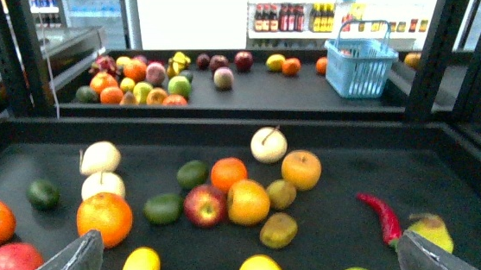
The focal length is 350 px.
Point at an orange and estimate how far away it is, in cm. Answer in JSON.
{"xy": [104, 211], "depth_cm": 61.6}
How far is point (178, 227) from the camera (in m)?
0.681
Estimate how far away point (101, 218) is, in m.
0.608
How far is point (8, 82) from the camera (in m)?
1.034
